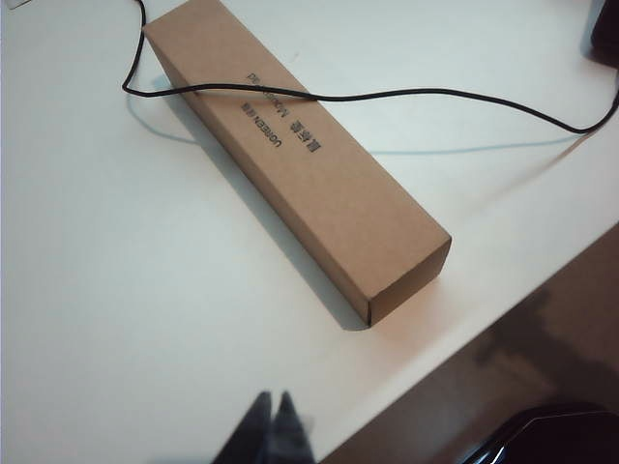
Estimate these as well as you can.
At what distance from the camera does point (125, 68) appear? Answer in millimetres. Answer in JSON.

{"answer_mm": 432}

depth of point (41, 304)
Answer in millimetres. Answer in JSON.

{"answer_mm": 336}

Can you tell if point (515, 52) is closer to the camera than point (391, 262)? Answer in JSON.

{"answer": false}

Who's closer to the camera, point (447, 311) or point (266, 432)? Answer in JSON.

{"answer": "point (266, 432)"}

